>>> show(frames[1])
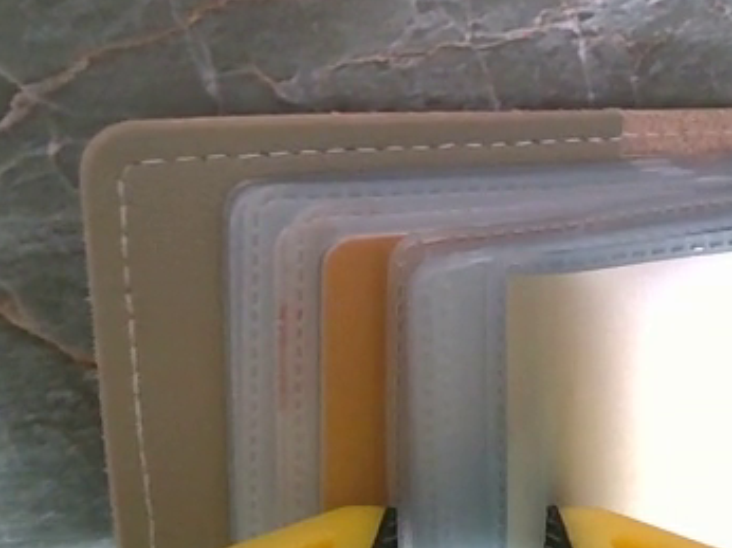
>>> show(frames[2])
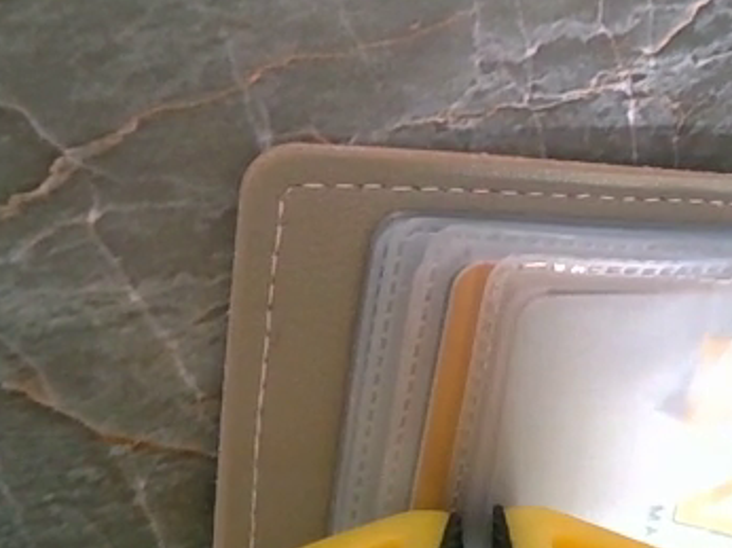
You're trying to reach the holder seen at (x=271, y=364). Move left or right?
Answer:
From the hand's current position, the holder seen at (x=271, y=364) is to the left.
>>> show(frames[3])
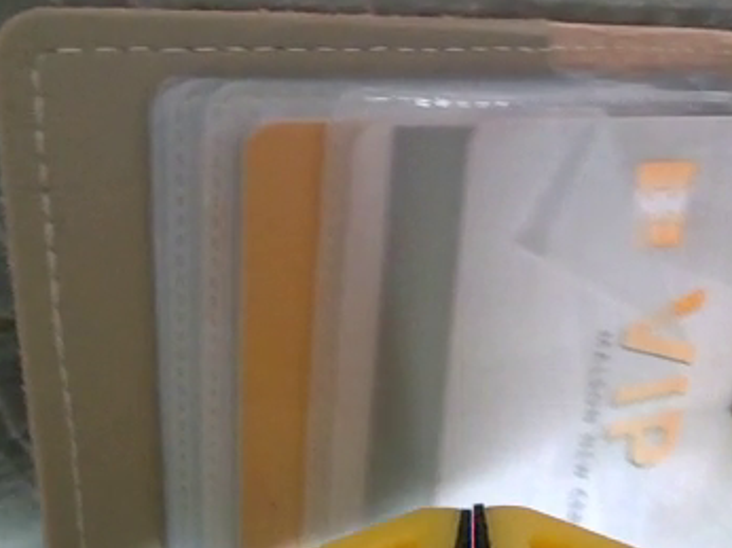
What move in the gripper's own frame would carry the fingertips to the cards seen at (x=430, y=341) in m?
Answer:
The move that takes the tool tip to the cards seen at (x=430, y=341), in its own frame, is 0.005 metres left, 0.019 metres up and 0.012 metres forward.
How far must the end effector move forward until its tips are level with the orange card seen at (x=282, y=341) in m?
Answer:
Depth-wise, along the approach, the orange card seen at (x=282, y=341) lies in front of the fingers by 0.007 metres.
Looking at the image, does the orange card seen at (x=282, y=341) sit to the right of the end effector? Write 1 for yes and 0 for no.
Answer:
0
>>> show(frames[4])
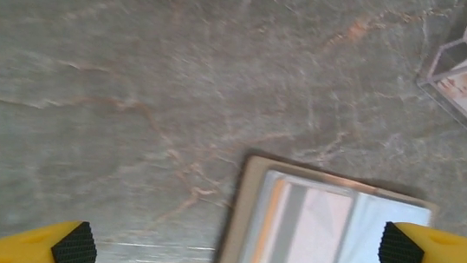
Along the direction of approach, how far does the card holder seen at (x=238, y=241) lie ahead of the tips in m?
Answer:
Looking down the gripper's axis, the fingertips are behind the card holder seen at (x=238, y=241) by 0.084 metres.
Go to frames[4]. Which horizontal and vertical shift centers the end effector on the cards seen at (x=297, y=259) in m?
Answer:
To line the gripper up with the cards seen at (x=297, y=259), it should move 0.040 metres right and 0.109 metres down.
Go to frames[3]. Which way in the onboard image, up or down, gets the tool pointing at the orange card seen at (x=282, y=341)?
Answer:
Per the wrist feed, pointing the jaws at the orange card seen at (x=282, y=341) needs a move up.
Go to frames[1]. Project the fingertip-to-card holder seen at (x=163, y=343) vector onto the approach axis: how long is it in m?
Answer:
Ignoring sideways offset, the card holder seen at (x=163, y=343) is ahead of the fingertips along the tool axis by 0.007 metres.
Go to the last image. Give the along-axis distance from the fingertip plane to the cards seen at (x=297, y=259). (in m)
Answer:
The approach-axis offset between the TCP and the cards seen at (x=297, y=259) is 0.088 metres.
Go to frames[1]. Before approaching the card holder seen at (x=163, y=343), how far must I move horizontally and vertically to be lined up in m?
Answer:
The alignment correction needed for the card holder seen at (x=163, y=343) in the tool frame is 0.034 metres left and 0.022 metres up.
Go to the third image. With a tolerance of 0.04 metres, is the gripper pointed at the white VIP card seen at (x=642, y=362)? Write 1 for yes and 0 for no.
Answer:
1
